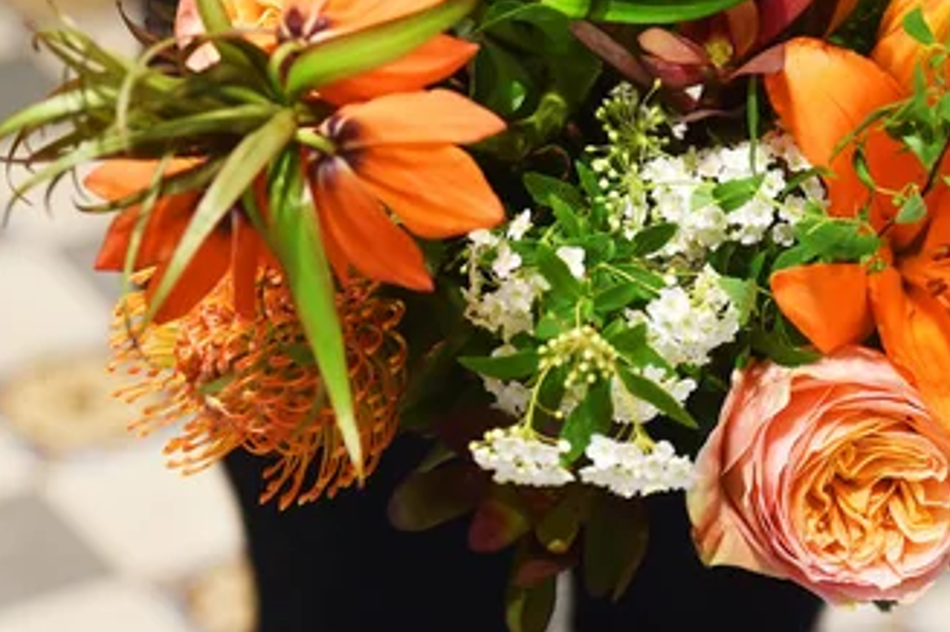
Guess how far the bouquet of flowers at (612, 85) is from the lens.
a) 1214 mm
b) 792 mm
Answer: a
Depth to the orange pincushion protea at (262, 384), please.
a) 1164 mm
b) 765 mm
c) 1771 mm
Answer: a
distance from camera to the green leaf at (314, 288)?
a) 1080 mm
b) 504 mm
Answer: a
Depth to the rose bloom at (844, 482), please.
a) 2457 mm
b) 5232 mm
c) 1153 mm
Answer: c
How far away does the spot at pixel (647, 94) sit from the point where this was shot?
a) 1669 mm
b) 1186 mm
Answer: b
